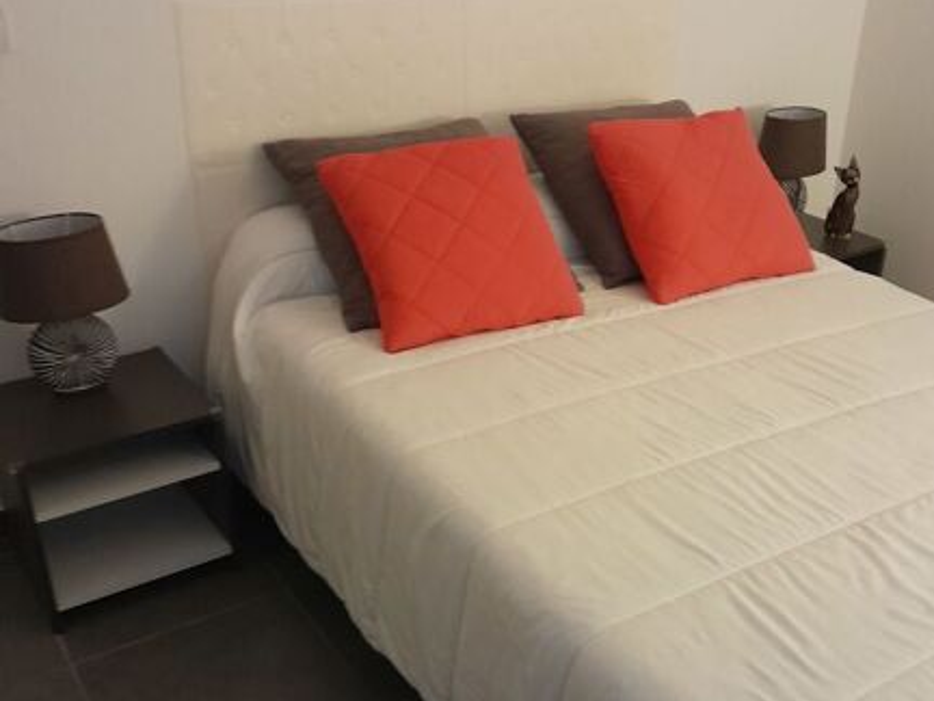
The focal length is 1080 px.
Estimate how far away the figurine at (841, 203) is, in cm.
334.1
